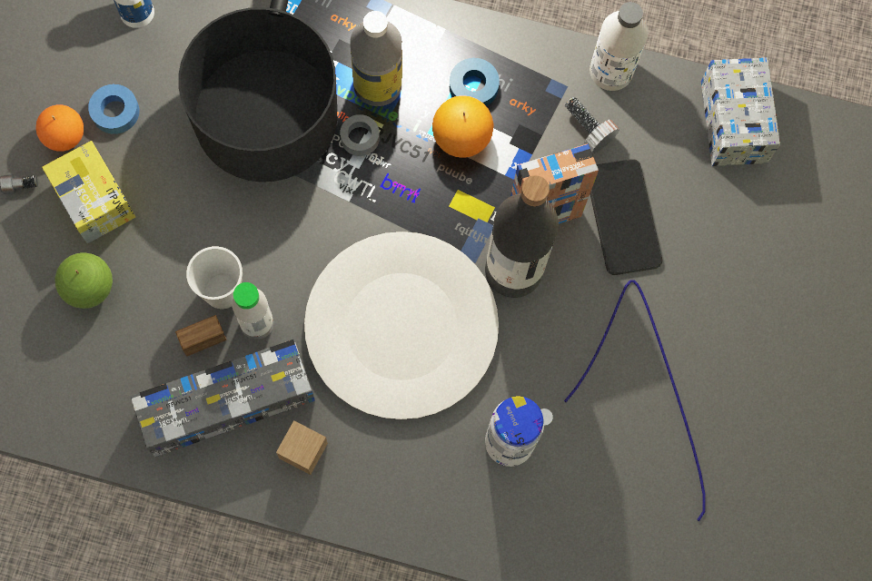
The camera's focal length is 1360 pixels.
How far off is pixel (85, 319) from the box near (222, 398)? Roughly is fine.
It's about 0.2 m.
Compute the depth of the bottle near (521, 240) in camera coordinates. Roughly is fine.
Roughly 1.6 m.
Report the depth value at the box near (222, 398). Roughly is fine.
About 1.7 m from the camera.
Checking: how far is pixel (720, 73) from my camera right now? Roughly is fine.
It's about 1.8 m away.
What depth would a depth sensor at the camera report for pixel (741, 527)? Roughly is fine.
Its depth is about 1.7 m.
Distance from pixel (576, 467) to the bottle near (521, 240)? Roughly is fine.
The distance is about 0.3 m.
